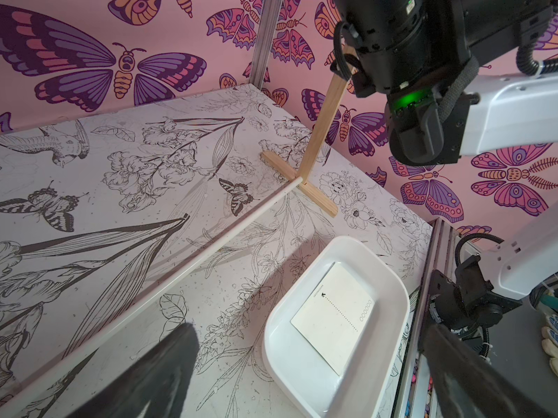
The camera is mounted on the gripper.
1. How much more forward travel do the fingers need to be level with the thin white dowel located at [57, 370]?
8 centimeters
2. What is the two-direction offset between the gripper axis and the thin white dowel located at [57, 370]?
26 centimeters left, then 17 centimeters down
